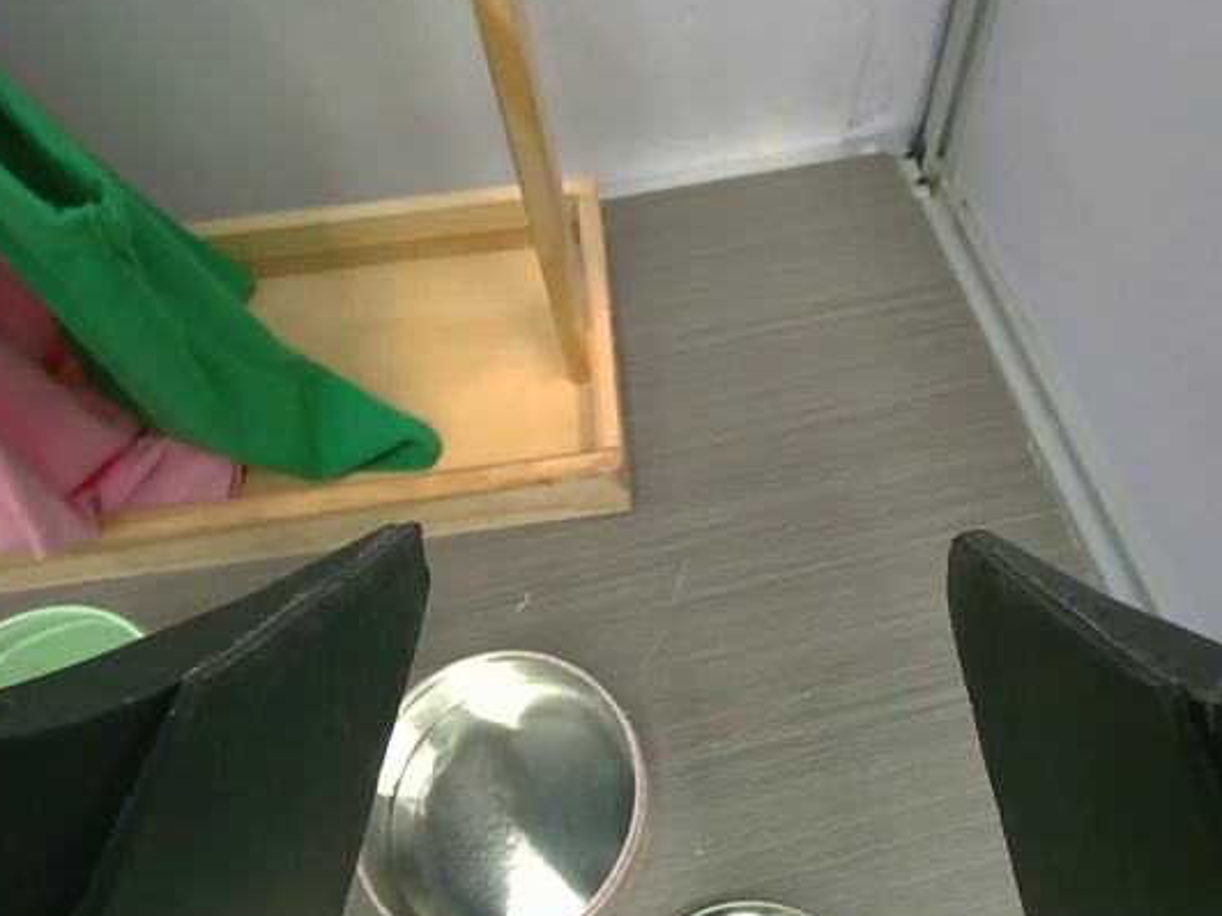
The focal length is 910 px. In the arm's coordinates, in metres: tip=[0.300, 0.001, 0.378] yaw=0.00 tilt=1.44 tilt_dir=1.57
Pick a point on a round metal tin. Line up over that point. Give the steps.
Round metal tin: at (500, 797)
Going straight down, the gripper lands at: (715, 862)
Error right in the picture ≈ -0.113 m
Error up in the picture ≈ 0.031 m
Picture right, in the arm's axes = (cos(yaw), sin(yaw)) = (cos(0.00), sin(0.00)) = (1.000, 0.000)
Picture up, in the arm's axes = (-sin(yaw), cos(yaw)) = (0.000, 1.000)
Move = error right × picture right + error up × picture up = -0.113 × (1.000, 0.000) + 0.031 × (0.000, 1.000) = (-0.113, 0.031) m
Target = tip + move = (0.300, 0.001) + (-0.113, 0.031) = (0.187, 0.032) m
Length of the move = √((-0.113)² + 0.031²) = 0.117 m
Lined up before moving (within 0.02 m)? 0.117 ≥ 0.02, so no
